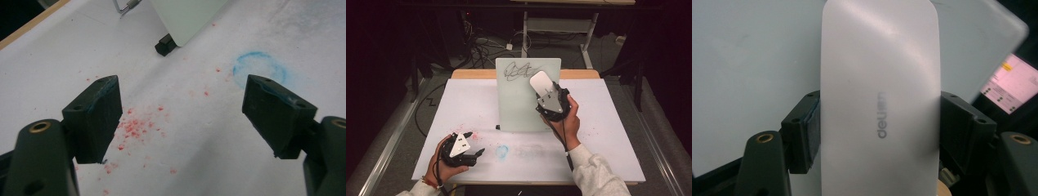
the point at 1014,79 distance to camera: 47 in.
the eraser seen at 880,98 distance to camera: 4 in.
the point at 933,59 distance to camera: 4 in.
